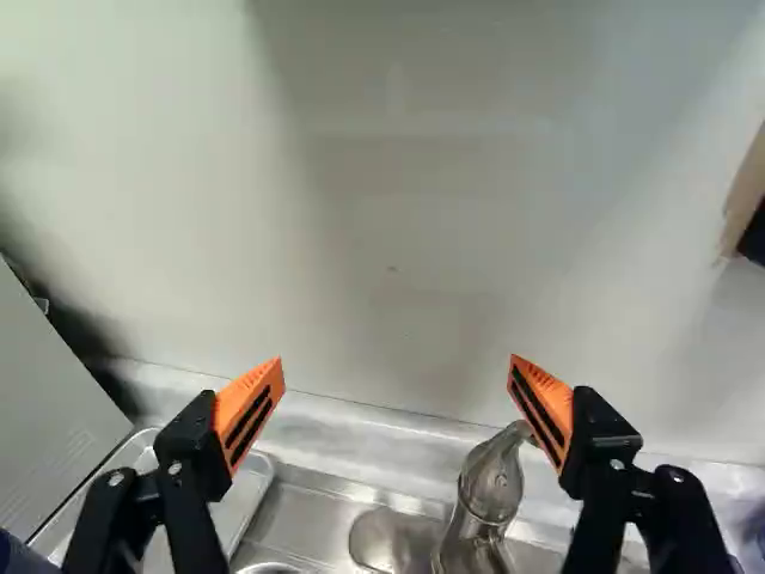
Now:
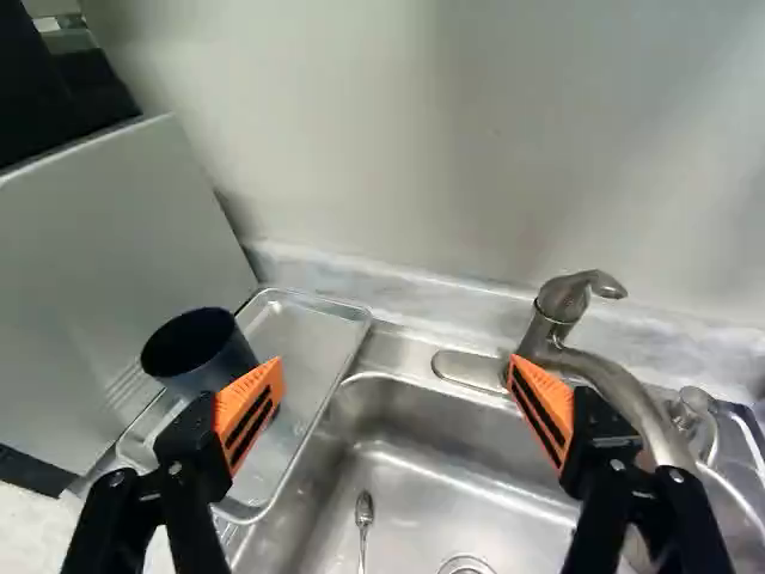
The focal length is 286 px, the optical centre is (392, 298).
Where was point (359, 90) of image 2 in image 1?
[224, 219]
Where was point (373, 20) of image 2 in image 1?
[226, 151]
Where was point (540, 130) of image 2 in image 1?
[439, 267]
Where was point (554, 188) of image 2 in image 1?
[467, 324]
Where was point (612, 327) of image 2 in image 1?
hidden
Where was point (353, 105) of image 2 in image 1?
[220, 234]
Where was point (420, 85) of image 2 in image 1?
[293, 217]
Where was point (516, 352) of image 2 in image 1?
[449, 533]
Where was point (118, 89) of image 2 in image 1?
out of view
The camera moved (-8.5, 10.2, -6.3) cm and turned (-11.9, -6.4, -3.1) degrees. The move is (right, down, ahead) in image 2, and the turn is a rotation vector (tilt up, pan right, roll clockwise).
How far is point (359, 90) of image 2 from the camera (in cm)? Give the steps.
In image 1: (224, 219)
Lens distortion: small
Without the rotation = (224, 219) rotated by (11.9, 6.4, 3.1) degrees = (259, 148)
Disparity in x = 259 − 359 = -100 px
Pixels from centre = 259 − 392 = -133 px
Depth = (focal length × move right − pixels from centre × move ahead) / disparity = (286 × (-8.5) − (-133) × (-6.3)) / (-100) = (-2431 − 837.9) / (-100) = -3268.9 / (-100) = 32.7 cm
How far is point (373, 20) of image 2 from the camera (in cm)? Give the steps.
In image 1: (226, 151)
Lens distortion: small
Without the rotation = (226, 151) rotated by (11.9, 6.4, 3.1) degrees = (257, 69)
Disparity in x = 257 − 373 = -116 px
Pixels from centre = 257 − 392 = -135 px
Depth = (focal length × move right − pixels from centre × move ahead) / disparity = (286 × (-8.5) − (-135) × (-6.3)) / (-116) = (-2431 − 850.5) / (-116) = -3281.5 / (-116) = 28.3 cm
